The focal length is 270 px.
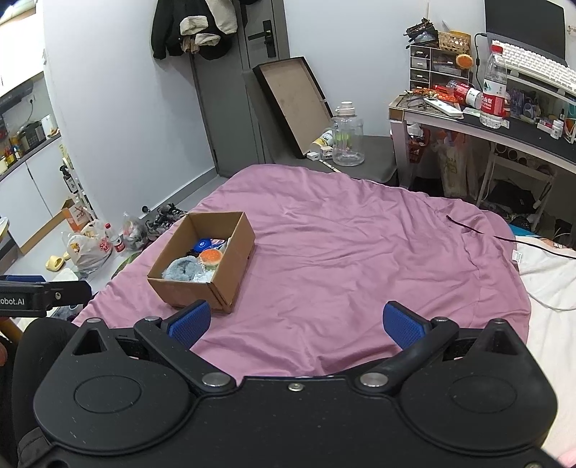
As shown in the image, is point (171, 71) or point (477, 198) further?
point (171, 71)

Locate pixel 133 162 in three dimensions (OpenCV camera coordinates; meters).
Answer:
(-0.974, -0.448, 1.359)

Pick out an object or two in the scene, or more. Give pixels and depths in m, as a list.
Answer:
- desk [504,130]: 0.491 m

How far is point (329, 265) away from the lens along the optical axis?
1.727ft

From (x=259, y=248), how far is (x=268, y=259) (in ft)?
0.16

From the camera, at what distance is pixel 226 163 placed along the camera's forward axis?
1.84 m

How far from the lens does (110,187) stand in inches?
50.38

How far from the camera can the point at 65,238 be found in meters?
1.16

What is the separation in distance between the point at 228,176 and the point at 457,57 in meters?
1.65

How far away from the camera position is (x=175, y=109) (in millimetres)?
1467

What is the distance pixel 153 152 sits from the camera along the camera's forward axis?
4.751 feet

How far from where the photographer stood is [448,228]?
0.56 meters

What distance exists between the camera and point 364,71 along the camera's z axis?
3.189 ft

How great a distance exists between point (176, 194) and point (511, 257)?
1.80 metres

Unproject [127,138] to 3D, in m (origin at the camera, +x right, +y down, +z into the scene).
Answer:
(-0.986, -0.578, 1.273)

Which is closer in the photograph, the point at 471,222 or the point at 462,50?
the point at 471,222

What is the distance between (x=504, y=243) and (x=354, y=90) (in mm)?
909

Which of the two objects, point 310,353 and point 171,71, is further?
point 171,71
